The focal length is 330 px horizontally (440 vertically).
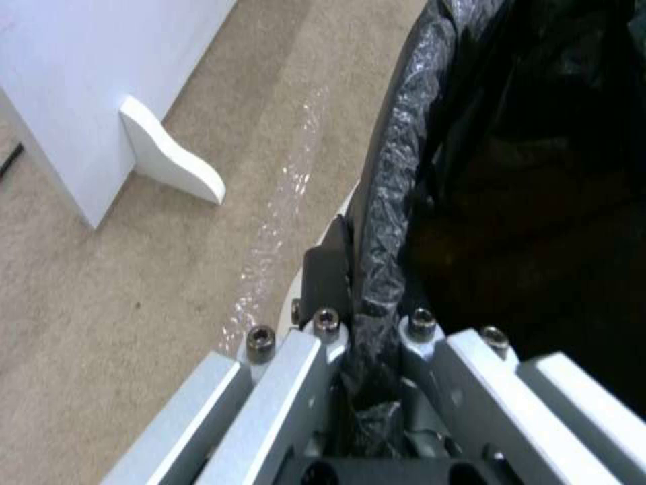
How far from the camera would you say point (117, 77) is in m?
0.424

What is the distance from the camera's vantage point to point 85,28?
0.359 m

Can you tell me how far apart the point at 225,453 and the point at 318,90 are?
0.659m

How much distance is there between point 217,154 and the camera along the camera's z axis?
567 mm

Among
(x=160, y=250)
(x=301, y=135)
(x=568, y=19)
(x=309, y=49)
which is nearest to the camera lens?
(x=568, y=19)

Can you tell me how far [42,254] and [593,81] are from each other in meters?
0.607

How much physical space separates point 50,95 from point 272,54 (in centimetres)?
42.3

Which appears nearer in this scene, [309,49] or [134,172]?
[134,172]

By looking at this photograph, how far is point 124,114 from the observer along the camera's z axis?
44.4 centimetres

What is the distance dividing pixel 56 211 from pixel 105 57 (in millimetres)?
206

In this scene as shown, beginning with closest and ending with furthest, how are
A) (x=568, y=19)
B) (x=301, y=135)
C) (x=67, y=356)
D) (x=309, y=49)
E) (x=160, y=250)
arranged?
(x=568, y=19) < (x=67, y=356) < (x=160, y=250) < (x=301, y=135) < (x=309, y=49)

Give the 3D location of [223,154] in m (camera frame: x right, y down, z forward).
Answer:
(-0.170, -0.114, 0.569)

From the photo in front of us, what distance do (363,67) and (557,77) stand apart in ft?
1.996

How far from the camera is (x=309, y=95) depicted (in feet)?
2.156

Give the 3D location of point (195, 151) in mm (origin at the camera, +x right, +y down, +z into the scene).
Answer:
(-216, -117, 562)

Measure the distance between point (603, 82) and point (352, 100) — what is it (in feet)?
1.802

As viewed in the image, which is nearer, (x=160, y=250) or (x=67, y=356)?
(x=67, y=356)

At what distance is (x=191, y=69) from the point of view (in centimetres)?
59.3

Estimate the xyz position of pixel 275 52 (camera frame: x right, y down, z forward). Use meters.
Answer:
(-0.096, -0.297, 0.684)

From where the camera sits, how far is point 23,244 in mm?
458

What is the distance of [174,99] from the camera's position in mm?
567

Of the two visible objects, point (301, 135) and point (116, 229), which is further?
point (301, 135)

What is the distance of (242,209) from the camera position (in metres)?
0.537
